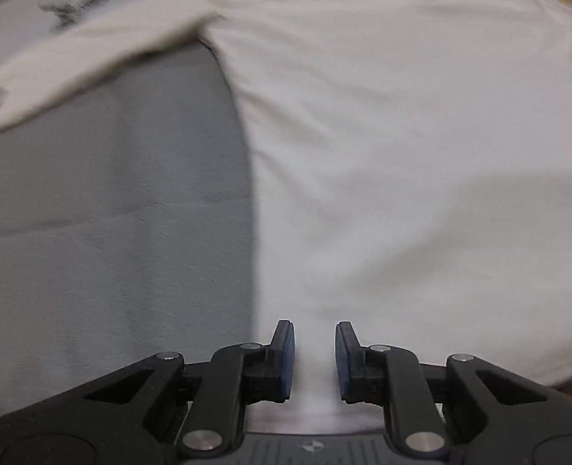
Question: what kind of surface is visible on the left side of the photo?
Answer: It's a plain grey surface with faint crease lines.

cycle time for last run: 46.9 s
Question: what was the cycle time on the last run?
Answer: The last run's cycle time was 46.9 s.

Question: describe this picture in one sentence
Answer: A black two-fingered gripper is at the bottom of the view, over a white cloth that looks like a garment spread out on a grey surface.

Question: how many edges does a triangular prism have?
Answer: nine edges

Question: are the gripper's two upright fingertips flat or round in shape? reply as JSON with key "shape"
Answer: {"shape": "flat"}

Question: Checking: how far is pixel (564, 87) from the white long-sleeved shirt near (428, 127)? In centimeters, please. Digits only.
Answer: 20.1

